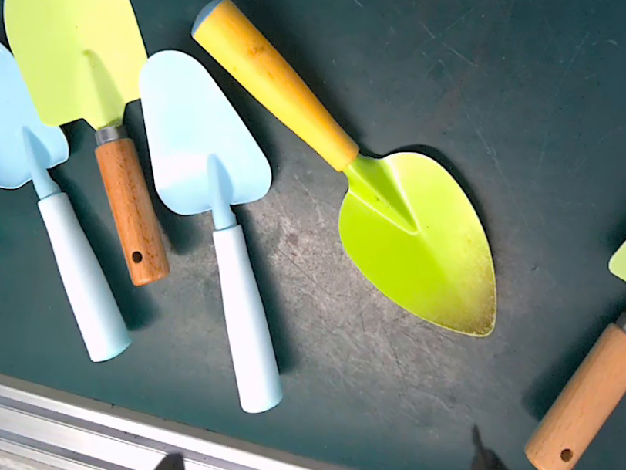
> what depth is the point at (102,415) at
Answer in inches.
~15.2 in
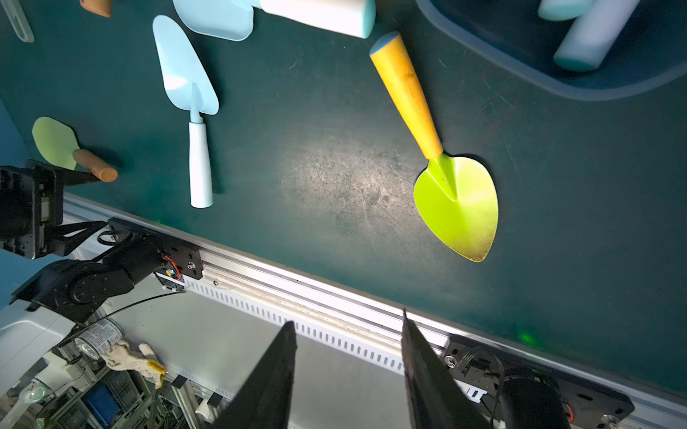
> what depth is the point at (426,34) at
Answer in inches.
~7.7 in
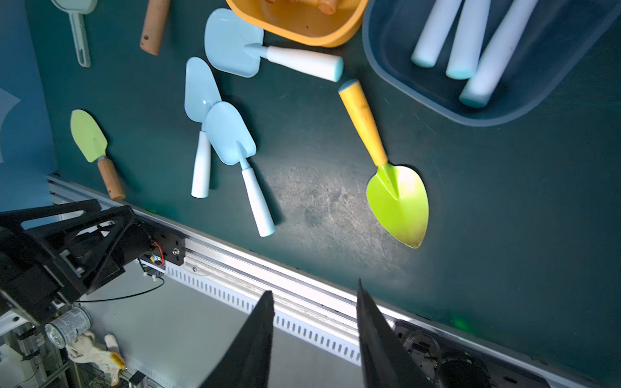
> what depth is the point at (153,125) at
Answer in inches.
~15.2 in
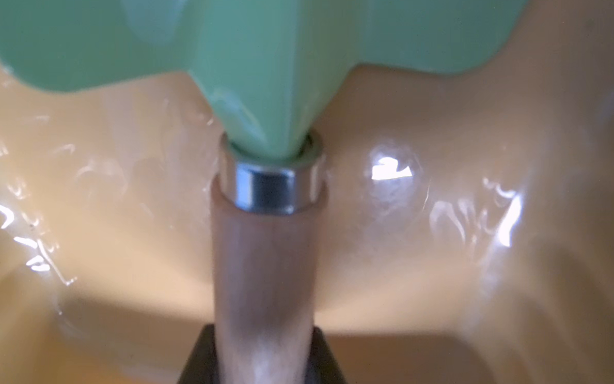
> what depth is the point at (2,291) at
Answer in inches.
~3.7 in
